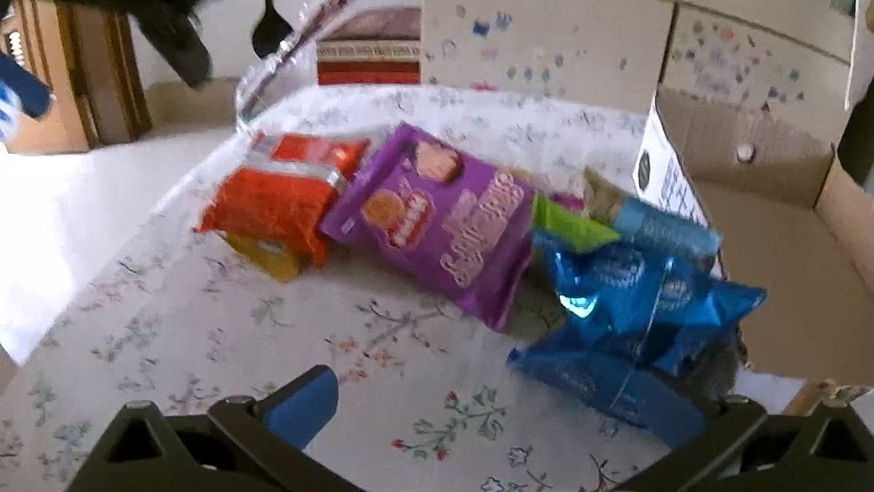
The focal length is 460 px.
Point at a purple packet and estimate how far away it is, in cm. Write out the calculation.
Location: (445, 224)
Endpoints: (362, 168), (529, 260)
Apparent size = √((529 − 362)² + (260 − 168)²) = 191 px
Physical size ≈ 10.9 cm
Depth = focal length × physical size / apparent size = 460 × 10.9 / 191 = 26.3 cm
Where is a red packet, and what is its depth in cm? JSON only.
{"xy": [272, 205], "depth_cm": 24.4}
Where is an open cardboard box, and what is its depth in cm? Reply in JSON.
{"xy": [864, 241], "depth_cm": 28.1}
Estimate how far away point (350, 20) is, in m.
0.733
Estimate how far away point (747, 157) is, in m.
0.344
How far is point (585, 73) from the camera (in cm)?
46.2
